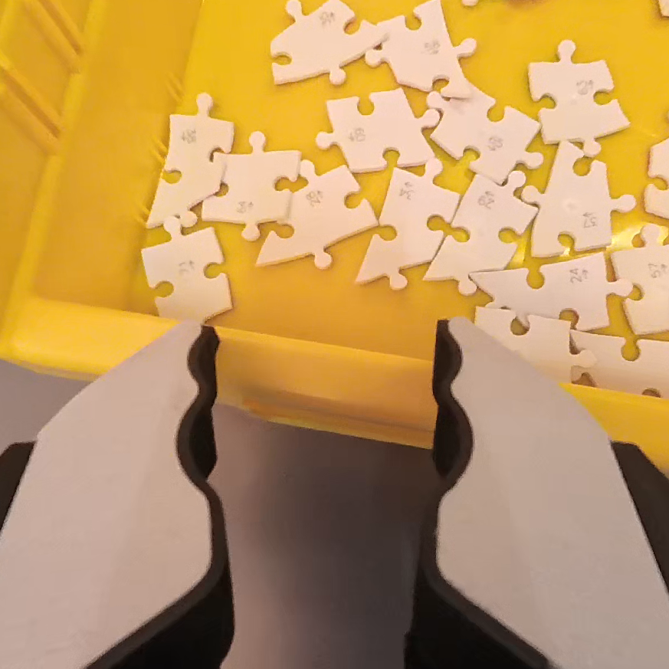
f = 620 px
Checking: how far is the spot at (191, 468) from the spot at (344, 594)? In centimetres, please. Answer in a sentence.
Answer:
A straight line from the spot at (191, 468) to the spot at (344, 594) would be 10.8 cm long.
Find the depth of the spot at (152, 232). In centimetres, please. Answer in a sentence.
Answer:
The estimated depth of the spot at (152, 232) from the camera is 20.5 cm.
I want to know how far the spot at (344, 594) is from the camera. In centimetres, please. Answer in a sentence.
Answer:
Measured from the camera, the spot at (344, 594) is 17.7 cm away.
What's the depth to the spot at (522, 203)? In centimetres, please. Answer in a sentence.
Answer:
The image puts the spot at (522, 203) at a depth of 19.9 cm.
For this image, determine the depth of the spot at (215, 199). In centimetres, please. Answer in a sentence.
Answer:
The camera sees the spot at (215, 199) at a depth of 20.5 cm.
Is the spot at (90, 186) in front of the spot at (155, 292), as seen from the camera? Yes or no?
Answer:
yes
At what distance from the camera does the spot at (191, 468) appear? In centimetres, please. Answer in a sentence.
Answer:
From the lens, the spot at (191, 468) is about 8.9 cm away.
